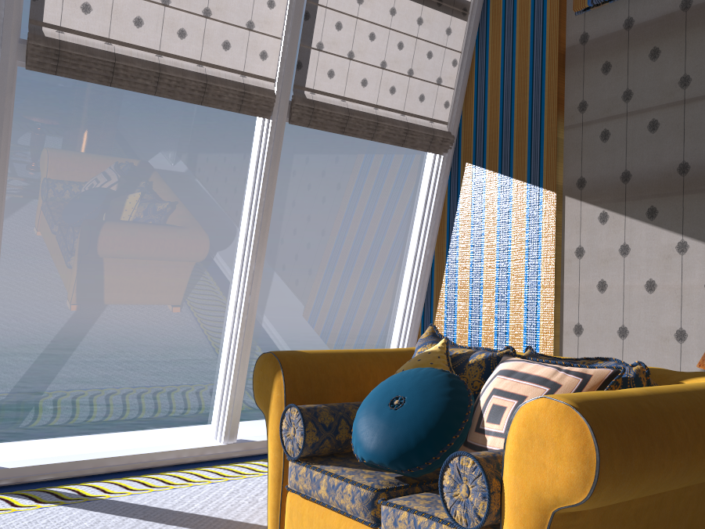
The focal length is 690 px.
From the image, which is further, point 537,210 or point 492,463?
point 537,210

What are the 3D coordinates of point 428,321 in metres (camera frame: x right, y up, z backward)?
(0.58, -0.43, -5.27)

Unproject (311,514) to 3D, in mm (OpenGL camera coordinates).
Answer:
(-157, -953, -2629)

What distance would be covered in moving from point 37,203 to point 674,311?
23.9 m

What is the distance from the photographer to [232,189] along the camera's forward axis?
90.7 ft

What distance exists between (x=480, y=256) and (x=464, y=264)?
172mm

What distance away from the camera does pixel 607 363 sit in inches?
91.4

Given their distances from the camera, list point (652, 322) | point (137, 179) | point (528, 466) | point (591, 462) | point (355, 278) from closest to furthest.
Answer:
1. point (591, 462)
2. point (528, 466)
3. point (652, 322)
4. point (137, 179)
5. point (355, 278)

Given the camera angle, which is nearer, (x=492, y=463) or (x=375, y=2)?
(x=492, y=463)

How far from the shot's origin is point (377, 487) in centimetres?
233

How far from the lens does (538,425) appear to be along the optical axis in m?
1.70

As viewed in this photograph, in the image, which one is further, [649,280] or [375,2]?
[375,2]

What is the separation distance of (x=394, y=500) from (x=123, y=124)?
1018 inches

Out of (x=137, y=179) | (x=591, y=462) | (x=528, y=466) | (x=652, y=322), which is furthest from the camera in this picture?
(x=137, y=179)

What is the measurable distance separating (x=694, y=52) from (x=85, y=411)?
25007 millimetres

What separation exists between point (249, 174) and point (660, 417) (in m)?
9.34

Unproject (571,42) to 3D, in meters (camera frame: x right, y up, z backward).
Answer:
(1.38, 1.40, -4.37)

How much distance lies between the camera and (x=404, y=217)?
30.4 m

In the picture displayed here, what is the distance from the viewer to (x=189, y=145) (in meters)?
27.1

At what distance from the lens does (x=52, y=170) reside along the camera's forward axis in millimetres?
24343

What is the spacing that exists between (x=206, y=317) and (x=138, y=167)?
6.13m

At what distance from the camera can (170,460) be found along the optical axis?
4.33m

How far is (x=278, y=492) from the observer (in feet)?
9.29
